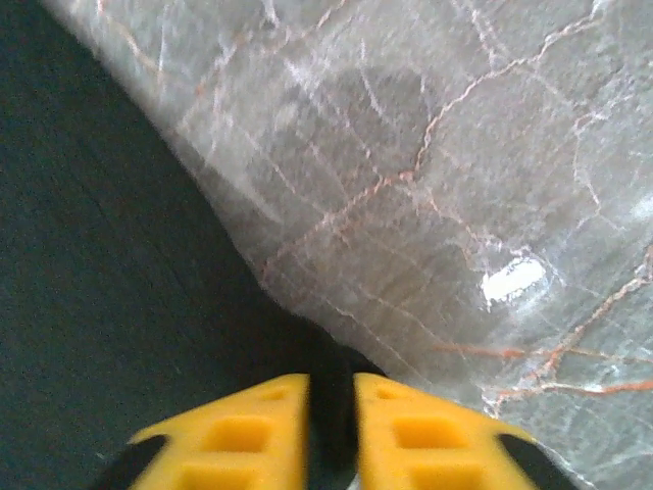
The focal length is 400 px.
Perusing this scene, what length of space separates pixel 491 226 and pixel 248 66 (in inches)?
2.44

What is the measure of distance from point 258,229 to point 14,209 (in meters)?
0.057

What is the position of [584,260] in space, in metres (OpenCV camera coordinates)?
(0.056, 0.004, 0.088)

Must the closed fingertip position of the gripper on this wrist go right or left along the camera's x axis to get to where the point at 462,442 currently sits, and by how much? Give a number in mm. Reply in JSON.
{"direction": "right", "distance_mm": 21}

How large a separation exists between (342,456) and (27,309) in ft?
0.279

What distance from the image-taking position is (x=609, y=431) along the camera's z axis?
0.324 feet

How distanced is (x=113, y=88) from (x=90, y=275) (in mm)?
43

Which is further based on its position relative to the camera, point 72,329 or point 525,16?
point 72,329

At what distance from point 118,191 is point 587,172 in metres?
0.101

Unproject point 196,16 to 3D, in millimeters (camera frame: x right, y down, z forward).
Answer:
(-27, -46, 81)

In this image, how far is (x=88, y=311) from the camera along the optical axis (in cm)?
9.7

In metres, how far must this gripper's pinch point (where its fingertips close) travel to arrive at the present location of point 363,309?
0.020

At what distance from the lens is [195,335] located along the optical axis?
9.7 cm

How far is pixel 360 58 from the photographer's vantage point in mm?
80

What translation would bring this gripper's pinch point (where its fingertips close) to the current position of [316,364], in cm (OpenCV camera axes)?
(-0.4, -0.6, 0.3)

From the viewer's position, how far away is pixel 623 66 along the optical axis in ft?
0.253

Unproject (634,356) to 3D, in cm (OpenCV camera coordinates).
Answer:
(7.1, 2.7, 9.3)

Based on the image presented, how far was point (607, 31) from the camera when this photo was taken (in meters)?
0.076

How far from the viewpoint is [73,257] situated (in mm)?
94

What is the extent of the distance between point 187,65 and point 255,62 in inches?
0.58

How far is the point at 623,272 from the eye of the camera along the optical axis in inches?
3.45

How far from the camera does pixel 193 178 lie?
0.295 feet
